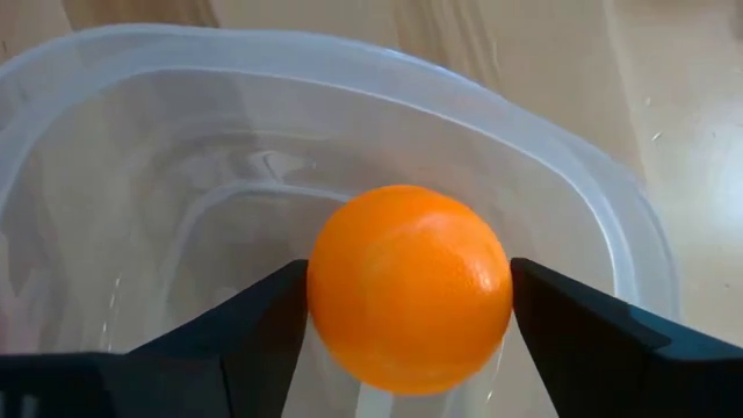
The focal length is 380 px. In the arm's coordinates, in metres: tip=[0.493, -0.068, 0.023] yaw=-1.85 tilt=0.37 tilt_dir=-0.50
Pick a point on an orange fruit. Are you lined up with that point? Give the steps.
Orange fruit: pixel (409, 272)
Going straight down, the gripper lands at: (414, 276)
Error right in the picture ≈ -0.005 m
Error up in the picture ≈ 0.005 m
Picture right, in the arm's axes = (cos(yaw), sin(yaw)) = (cos(-1.85), sin(-1.85)) = (-0.276, -0.961)
Picture up, in the arm's axes = (-sin(yaw), cos(yaw)) = (0.961, -0.276)
Move = error right * picture right + error up * picture up = -0.005 * (-0.276, -0.961) + 0.005 * (0.961, -0.276) = (0.006, 0.003) m
Target = tip + move = (0.493, -0.068) + (0.006, 0.003) = (0.499, -0.065) m
Distance to move = sqrt(0.006^2 + 0.003^2) = 0.007 m
Lined up (within 0.02 m)? 0.007 < 0.02, so yes
